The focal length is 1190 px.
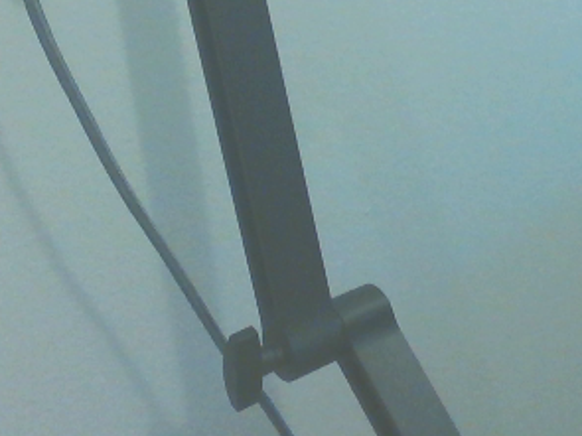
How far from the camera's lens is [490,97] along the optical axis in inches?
31.32

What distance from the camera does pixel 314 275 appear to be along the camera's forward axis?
1.750 feet

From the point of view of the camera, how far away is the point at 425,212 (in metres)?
0.800

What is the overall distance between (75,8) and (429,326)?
13.70 inches

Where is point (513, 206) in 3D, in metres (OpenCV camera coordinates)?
(0.158, -0.008, 0.842)

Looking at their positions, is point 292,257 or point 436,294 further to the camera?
point 436,294

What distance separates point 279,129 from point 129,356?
0.847ft

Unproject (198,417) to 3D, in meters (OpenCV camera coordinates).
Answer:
(-0.058, 0.125, 0.765)

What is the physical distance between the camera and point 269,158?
0.513 m

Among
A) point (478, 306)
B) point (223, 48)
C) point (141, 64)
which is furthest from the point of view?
point (478, 306)

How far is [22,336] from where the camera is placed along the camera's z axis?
2.235 ft

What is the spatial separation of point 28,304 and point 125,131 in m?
0.110

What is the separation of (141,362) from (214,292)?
6.0cm

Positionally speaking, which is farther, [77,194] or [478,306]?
[478,306]

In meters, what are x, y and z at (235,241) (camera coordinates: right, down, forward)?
(-0.034, 0.015, 0.738)

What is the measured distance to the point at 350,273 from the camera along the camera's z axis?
78.5 cm

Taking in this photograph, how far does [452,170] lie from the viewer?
2.627 ft

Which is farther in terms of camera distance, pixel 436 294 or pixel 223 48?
pixel 436 294

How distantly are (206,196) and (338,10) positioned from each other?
0.137 meters

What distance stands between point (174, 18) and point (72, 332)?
190 mm

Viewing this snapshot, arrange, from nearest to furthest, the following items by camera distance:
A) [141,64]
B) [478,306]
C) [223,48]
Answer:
1. [223,48]
2. [141,64]
3. [478,306]

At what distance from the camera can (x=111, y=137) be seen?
2.202 ft

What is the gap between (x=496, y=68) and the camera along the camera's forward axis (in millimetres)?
789
